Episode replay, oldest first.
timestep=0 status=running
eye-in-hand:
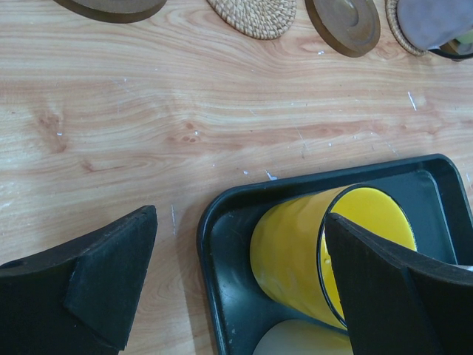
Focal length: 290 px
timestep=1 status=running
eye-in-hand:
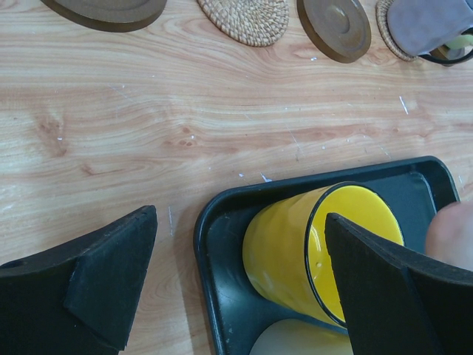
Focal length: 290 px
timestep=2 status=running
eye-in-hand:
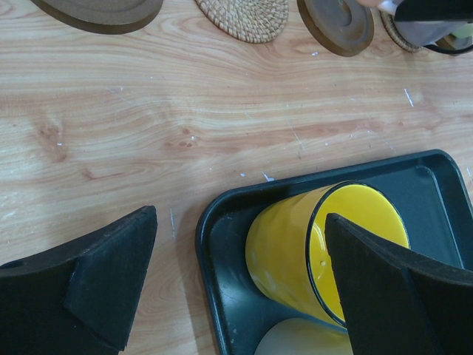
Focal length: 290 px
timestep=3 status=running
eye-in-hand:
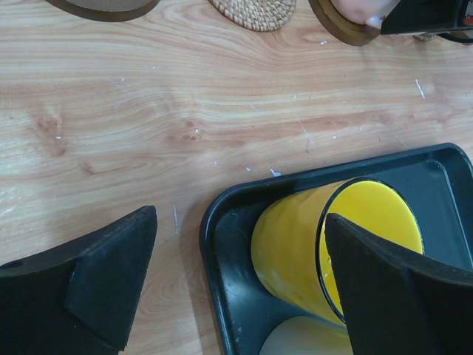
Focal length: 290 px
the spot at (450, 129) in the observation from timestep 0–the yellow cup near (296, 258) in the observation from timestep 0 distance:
38 cm.
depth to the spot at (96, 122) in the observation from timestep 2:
20 cm.
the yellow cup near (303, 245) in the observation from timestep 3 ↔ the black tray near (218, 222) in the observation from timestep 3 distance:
8 cm.
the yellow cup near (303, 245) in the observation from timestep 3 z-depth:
16 cm.
